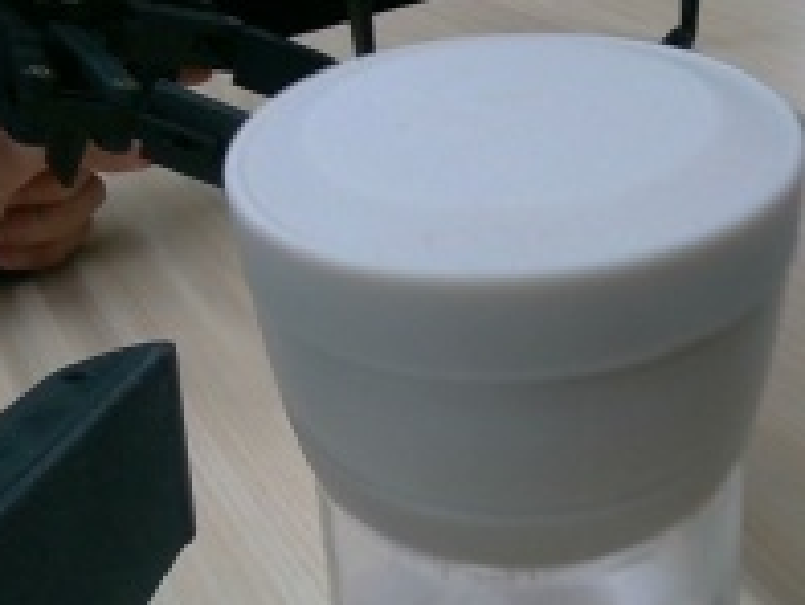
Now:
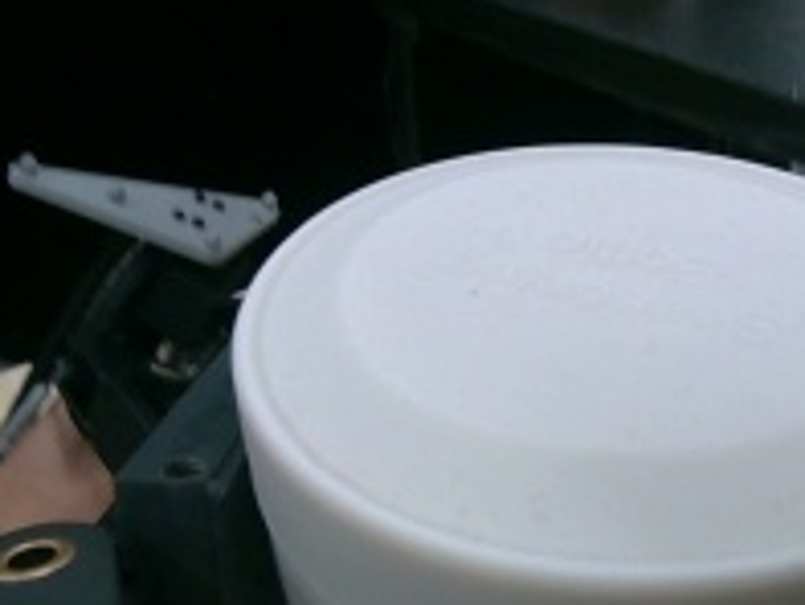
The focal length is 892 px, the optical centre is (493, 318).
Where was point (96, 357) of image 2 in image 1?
out of view
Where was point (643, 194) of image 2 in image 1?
moved
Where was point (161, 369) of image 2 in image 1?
out of view
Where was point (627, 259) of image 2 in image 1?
moved
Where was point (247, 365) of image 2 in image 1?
moved
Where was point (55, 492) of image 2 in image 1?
out of view
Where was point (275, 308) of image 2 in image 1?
moved
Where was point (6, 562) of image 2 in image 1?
on the gripper
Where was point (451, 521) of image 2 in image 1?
moved
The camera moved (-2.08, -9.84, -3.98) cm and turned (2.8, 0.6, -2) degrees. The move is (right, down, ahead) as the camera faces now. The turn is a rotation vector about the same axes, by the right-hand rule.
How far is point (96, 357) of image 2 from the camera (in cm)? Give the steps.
Same point in image 1: out of view, so can't triangulate
Depth by eye: about 28.2 cm
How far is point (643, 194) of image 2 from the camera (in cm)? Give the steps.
Same point in image 1: it moved, so can't triangulate
Depth by eye: about 8.9 cm
